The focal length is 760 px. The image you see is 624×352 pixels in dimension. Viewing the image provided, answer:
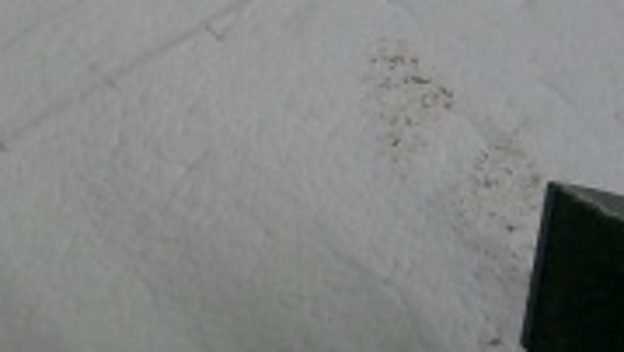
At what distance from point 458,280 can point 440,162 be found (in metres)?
0.023

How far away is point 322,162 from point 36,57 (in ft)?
0.189

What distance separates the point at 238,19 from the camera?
0.153m

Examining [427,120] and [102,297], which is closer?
[102,297]

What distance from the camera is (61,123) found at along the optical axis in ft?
0.432

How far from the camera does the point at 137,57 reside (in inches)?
5.63

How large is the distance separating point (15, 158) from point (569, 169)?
98 mm

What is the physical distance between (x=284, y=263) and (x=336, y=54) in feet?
0.155

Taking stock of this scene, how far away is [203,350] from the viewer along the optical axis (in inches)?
4.50

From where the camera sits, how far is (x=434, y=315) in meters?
0.125

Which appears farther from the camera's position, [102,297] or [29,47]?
[29,47]

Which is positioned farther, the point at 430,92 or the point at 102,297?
the point at 430,92

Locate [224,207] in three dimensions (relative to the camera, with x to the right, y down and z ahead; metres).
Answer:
(-0.015, 0.005, 0.129)

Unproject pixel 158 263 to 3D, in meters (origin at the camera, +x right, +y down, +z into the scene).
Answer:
(-0.025, 0.014, 0.121)

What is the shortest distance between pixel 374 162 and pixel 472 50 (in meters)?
0.035

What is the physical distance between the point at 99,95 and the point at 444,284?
0.225ft

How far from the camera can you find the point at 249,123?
0.139 m

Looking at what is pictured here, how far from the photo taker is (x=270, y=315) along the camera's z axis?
120mm

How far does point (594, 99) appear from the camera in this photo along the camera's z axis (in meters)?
0.157

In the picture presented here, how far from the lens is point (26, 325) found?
110mm

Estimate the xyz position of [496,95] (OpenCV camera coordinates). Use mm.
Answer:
(33, -15, 153)
